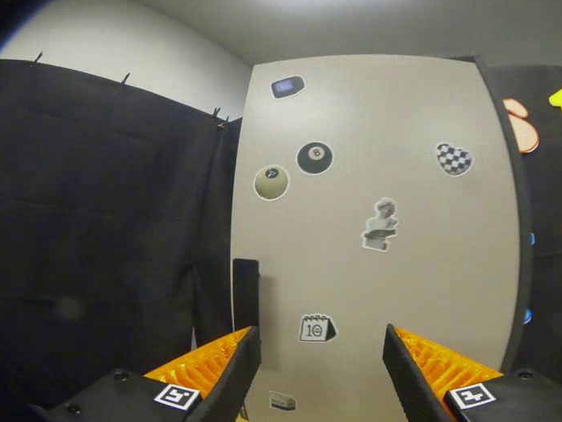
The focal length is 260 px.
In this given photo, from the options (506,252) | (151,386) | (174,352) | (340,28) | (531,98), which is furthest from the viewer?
(340,28)

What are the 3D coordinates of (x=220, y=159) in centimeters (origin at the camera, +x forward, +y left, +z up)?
(101.2, 24.5, 23.1)

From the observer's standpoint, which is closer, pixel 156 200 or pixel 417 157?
pixel 417 157

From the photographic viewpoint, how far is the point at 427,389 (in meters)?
0.065

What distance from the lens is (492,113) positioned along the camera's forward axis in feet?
0.829

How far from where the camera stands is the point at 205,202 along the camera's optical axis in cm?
99.3

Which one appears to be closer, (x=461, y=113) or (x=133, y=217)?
(x=461, y=113)

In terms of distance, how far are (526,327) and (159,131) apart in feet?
4.555

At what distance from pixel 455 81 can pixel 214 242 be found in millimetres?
880

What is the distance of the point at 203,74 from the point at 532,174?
164.5 centimetres

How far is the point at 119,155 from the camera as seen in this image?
762 millimetres

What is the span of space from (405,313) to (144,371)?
91.7cm

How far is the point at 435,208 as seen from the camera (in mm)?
261

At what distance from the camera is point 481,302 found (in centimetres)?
21.9

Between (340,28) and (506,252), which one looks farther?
(340,28)

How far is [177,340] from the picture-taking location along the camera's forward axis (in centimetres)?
81.4

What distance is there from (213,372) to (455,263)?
268 millimetres

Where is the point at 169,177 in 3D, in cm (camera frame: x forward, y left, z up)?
(91.4, 41.7, 14.4)

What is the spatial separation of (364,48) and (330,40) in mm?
232

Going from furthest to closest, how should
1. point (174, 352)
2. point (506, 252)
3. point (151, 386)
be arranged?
point (174, 352)
point (506, 252)
point (151, 386)

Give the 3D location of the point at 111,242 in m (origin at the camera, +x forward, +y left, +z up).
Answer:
(0.722, 0.555, -0.100)

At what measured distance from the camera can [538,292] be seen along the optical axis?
0.403 meters

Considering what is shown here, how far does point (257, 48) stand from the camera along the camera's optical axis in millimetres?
1514
